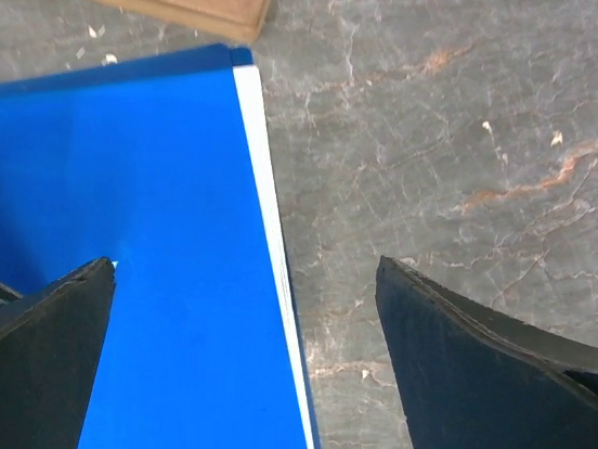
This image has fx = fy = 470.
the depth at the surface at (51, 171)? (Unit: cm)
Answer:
I'd say 30.5 centimetres.
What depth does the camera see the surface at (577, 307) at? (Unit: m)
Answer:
The camera is 0.325 metres from the surface at (577, 307).
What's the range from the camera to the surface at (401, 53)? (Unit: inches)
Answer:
Around 13.2 inches.
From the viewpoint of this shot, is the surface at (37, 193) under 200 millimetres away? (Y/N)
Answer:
N
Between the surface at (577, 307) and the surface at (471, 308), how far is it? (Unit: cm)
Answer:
About 26.6 centimetres, straight-line.
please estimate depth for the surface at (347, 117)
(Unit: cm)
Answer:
32.7 centimetres from the camera.
